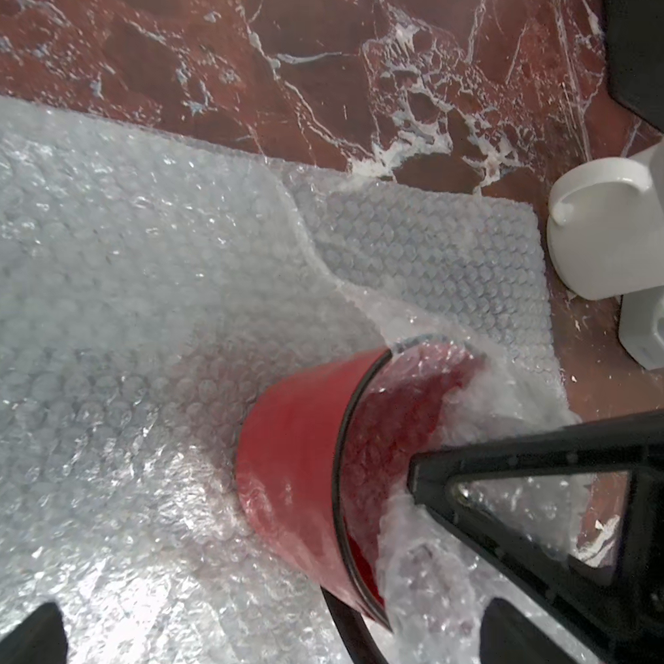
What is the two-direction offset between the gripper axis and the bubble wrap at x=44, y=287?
Move 9.0 cm left and 3.6 cm up.
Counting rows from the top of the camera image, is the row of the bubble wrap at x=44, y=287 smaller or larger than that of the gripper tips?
The row number is smaller for the bubble wrap at x=44, y=287.
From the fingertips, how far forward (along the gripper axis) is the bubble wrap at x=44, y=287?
Roughly 10.7 cm ahead of the tips.
